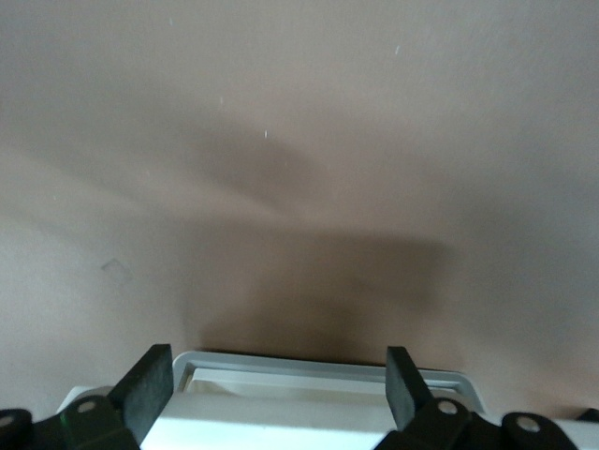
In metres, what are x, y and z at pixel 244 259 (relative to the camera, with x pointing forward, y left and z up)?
(0.296, 0.047, -0.025)

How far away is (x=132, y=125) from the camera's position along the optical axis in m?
0.245

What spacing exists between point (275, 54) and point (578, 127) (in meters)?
0.194

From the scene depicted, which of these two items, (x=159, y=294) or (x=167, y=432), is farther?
(x=159, y=294)

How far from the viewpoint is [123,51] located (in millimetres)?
221

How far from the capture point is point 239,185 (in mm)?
262

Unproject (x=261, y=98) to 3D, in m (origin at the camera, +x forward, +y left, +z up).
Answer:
(0.230, 0.026, 0.083)

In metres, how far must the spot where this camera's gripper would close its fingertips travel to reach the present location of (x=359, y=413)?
0.098

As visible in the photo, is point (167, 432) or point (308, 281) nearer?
point (167, 432)

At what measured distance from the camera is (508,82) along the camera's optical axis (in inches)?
8.48

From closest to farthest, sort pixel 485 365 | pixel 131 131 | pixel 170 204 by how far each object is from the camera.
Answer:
pixel 131 131, pixel 170 204, pixel 485 365

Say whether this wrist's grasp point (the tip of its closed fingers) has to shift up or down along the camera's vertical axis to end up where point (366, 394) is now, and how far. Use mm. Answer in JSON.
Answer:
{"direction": "down", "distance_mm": 92}

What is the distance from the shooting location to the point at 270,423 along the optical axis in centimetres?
22.0

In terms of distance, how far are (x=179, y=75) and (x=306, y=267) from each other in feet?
0.547

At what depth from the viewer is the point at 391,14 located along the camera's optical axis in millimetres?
202

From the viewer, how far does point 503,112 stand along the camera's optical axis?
224 millimetres

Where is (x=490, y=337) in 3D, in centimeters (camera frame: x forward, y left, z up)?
(32.3, -16.9, -9.7)

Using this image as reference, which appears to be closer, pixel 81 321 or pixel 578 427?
pixel 578 427

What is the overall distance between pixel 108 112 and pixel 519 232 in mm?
303

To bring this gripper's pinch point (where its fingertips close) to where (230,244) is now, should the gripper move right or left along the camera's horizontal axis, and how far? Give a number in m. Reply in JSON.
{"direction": "left", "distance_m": 0.047}

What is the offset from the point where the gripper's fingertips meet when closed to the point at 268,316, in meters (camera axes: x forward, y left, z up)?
(0.164, 0.021, -0.017)

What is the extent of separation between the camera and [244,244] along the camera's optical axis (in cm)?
28.8

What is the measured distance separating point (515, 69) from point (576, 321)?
0.738 ft

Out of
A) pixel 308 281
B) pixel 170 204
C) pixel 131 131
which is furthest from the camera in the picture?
pixel 308 281

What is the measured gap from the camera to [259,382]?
1.103 ft

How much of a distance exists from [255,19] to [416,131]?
0.119 m

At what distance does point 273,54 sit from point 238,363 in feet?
0.874
